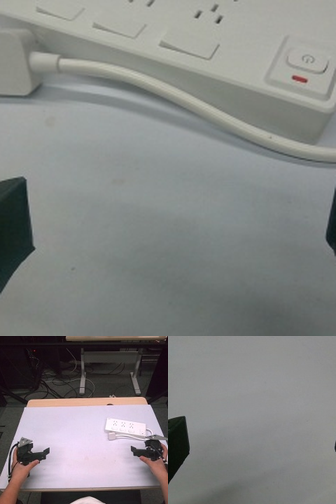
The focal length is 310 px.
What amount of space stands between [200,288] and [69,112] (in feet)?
0.388

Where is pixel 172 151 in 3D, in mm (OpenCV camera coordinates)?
(2, -8, 156)

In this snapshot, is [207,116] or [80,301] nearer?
[80,301]

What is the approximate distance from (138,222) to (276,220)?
61 millimetres

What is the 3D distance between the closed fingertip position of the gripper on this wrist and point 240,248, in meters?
0.043

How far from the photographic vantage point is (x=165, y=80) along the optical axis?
0.165 m

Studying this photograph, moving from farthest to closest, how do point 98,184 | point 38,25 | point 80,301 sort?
point 38,25
point 98,184
point 80,301

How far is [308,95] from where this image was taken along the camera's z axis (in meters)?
0.140

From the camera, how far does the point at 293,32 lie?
6.35 inches

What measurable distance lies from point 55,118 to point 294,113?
0.126 meters

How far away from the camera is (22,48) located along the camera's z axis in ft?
0.521

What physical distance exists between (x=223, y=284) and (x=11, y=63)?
0.156 m

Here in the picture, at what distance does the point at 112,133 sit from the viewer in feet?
0.537

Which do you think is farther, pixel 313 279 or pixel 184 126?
pixel 184 126

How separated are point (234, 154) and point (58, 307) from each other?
0.345 ft

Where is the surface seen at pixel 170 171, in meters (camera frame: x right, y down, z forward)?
(0.001, 0.002, 0.150)

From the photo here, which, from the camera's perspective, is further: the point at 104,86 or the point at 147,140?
the point at 104,86

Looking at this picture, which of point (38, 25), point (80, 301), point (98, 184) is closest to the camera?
point (80, 301)

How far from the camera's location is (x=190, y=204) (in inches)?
5.54

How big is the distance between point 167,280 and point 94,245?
1.38 inches

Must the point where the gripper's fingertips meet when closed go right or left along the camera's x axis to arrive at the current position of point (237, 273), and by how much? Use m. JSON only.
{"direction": "right", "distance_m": 0.026}

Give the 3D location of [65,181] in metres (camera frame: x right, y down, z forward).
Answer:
(-0.052, 0.007, 0.150)

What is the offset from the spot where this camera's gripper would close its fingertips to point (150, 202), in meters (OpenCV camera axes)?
(-0.010, 0.010, 0.029)

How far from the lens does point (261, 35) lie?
162 mm

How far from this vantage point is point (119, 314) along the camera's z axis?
11.7 centimetres

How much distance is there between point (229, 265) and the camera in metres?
0.126

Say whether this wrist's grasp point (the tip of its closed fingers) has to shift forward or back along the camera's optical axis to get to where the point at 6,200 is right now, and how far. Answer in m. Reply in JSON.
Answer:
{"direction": "back", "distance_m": 0.039}
